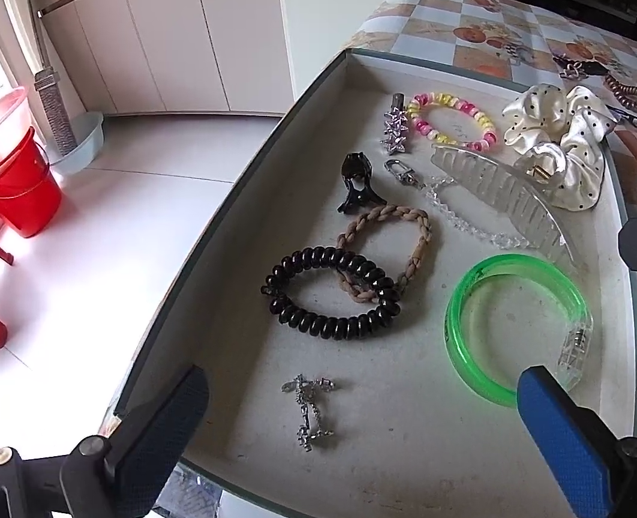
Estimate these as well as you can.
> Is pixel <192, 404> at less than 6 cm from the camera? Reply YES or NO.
NO
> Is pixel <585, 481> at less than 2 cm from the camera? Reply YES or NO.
NO
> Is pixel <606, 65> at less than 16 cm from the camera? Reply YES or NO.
NO
